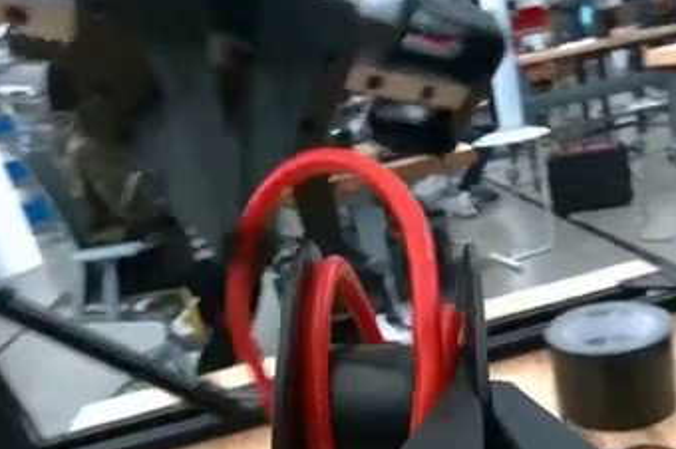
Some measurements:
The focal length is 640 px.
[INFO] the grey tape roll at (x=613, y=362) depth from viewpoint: 50.9 centimetres
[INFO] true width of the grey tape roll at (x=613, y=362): 9.6 centimetres
